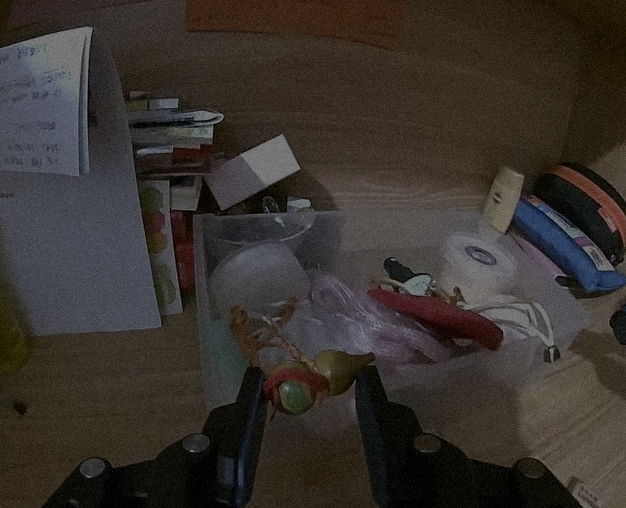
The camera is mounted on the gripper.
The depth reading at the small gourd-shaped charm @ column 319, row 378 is 4in.
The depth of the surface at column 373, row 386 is 4in.
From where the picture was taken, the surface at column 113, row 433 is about 7in away.
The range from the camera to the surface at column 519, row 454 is 7in.
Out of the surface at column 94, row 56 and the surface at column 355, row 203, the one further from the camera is the surface at column 355, row 203.
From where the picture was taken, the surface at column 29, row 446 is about 6in away.
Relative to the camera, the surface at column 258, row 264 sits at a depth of 9in.
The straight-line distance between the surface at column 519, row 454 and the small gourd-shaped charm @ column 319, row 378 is 7in.
